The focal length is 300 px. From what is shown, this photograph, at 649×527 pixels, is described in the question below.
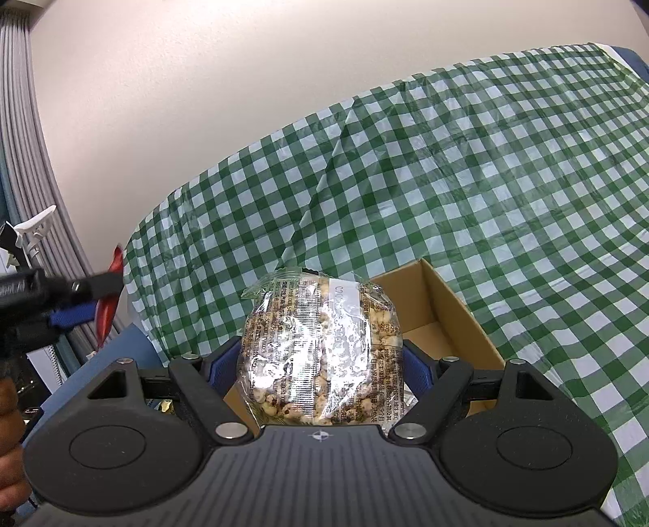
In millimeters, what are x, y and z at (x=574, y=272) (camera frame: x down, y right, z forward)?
(2, 426, 376)

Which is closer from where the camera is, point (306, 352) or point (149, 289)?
point (306, 352)

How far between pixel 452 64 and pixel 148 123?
906mm

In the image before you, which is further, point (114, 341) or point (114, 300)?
point (114, 341)

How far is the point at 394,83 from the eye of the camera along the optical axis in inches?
23.60

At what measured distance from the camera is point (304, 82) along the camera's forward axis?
0.684 m

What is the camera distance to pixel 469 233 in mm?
523

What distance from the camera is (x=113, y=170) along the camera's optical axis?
83.7 centimetres

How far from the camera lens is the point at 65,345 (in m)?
0.742

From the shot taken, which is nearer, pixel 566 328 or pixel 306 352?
pixel 306 352

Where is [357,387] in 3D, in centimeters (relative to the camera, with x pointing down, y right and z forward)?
(4.1, 1.3, 10.2)

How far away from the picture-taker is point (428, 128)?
22.84 inches

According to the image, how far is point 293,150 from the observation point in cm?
64.7

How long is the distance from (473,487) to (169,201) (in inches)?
33.02

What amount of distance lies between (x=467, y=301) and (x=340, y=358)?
16.89 inches

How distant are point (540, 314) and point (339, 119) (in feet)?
1.832

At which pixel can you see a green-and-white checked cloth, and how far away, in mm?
(467,195), 541 mm

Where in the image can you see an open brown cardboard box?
(450,320)

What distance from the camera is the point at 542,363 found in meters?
0.279
